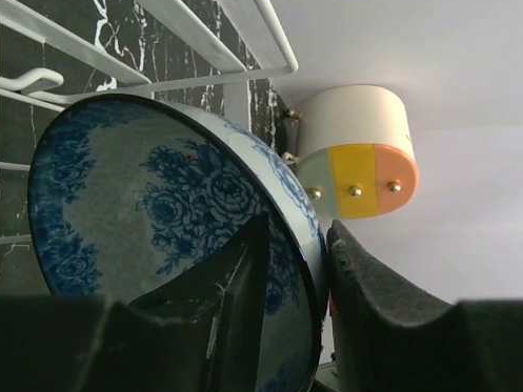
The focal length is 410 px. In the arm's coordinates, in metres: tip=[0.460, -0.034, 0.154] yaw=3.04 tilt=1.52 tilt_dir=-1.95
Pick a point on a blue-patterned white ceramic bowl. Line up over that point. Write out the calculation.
Blue-patterned white ceramic bowl: at (142, 183)
Going straight down, the gripper lands at: (53, 235)
Gap right in the picture ~ -0.002 m
Gap up in the picture ~ 0.020 m
Picture right, in the arm's axes = (cos(yaw), sin(yaw)) = (cos(3.04), sin(3.04)) = (-0.995, 0.101)
Picture up, in the arm's axes = (-sin(yaw), cos(yaw)) = (-0.101, -0.995)
Move = gap right * picture right + gap up * picture up = -0.002 * (-0.995, 0.101) + 0.020 * (-0.101, -0.995) = (0.000, -0.020) m
Goal = tip + move = (0.460, -0.034) + (0.000, -0.020) = (0.460, -0.054) m
Length of the move = sqrt(0.000**2 + (-0.020)**2) = 0.02000 m
Lined up already (within 0.02 m)? 0.02000 >= 0.02, so no
